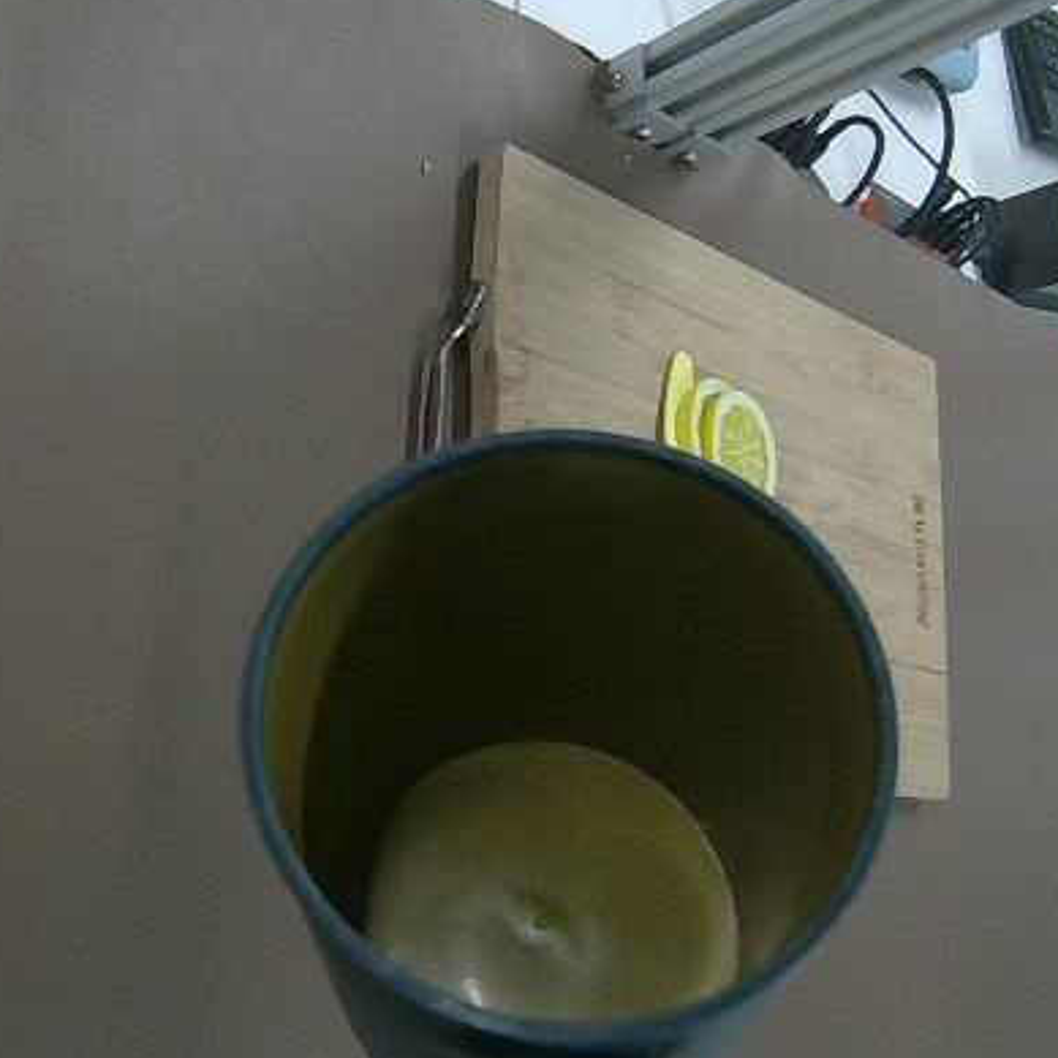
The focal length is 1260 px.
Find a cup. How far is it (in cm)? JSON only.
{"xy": [569, 732], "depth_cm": 21.8}
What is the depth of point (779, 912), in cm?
18.4
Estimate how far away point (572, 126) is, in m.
0.563
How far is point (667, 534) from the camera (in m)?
0.178
